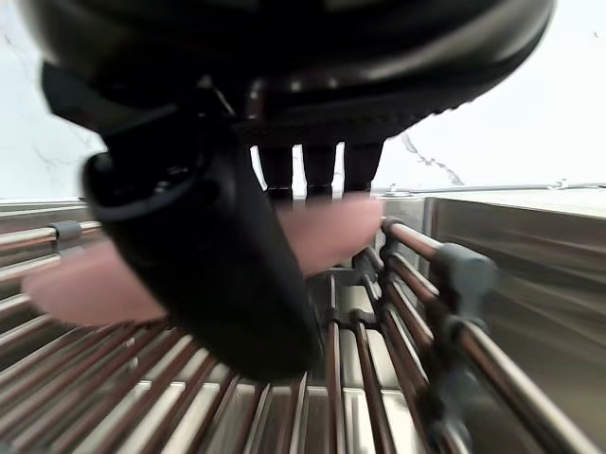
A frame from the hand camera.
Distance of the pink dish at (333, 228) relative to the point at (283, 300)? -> Approximately 5.3 centimeters.
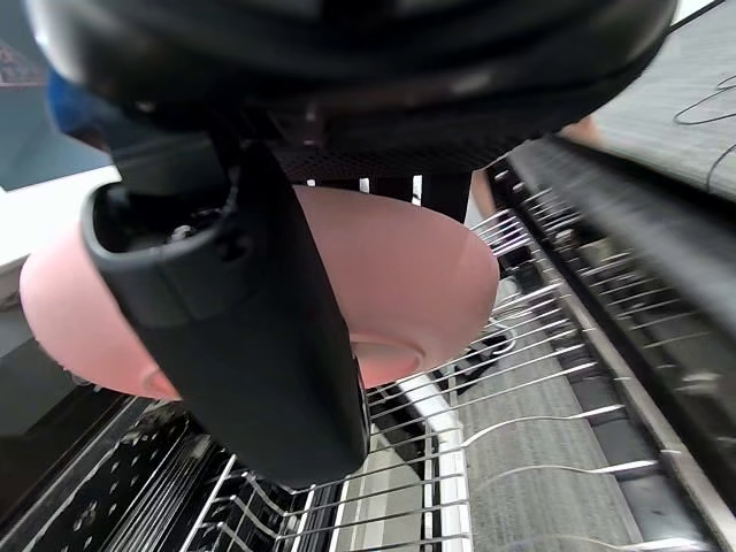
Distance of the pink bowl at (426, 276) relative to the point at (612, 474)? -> Approximately 23.0 centimeters.
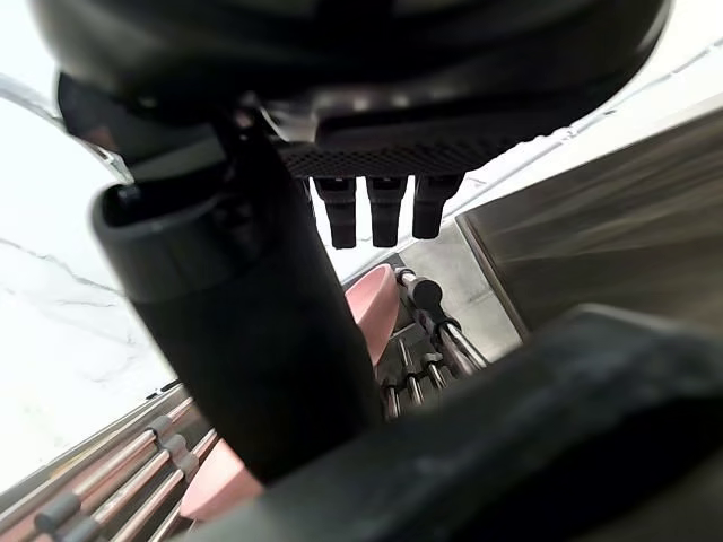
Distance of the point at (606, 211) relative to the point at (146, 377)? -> Approximately 56.8 centimeters.
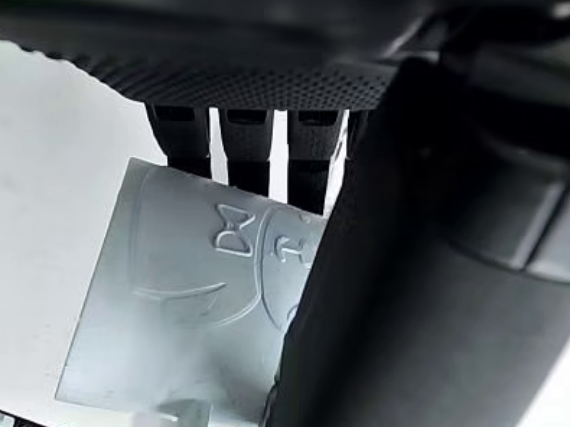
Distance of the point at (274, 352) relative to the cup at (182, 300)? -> Approximately 2.8 centimeters.
